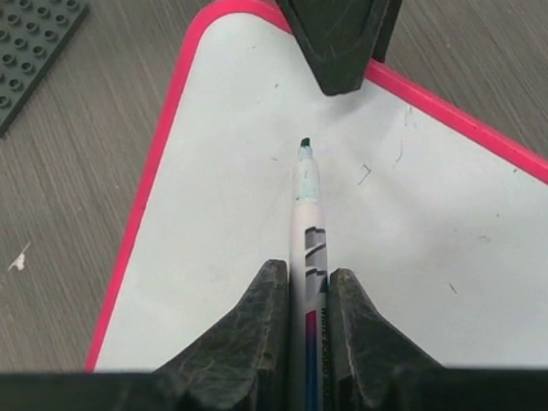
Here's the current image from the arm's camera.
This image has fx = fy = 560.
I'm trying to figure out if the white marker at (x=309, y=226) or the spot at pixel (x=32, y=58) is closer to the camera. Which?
the white marker at (x=309, y=226)

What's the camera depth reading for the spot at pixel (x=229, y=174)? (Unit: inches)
about 8.9 inches

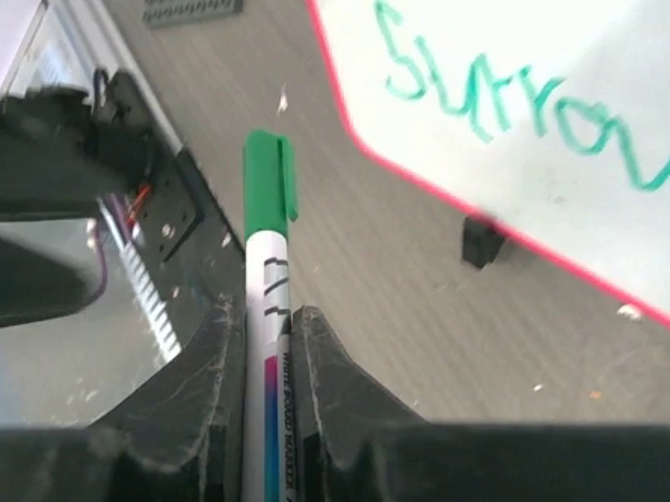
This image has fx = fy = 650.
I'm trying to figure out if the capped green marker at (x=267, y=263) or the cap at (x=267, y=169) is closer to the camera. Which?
the capped green marker

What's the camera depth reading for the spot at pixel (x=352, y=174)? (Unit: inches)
about 17.6 inches

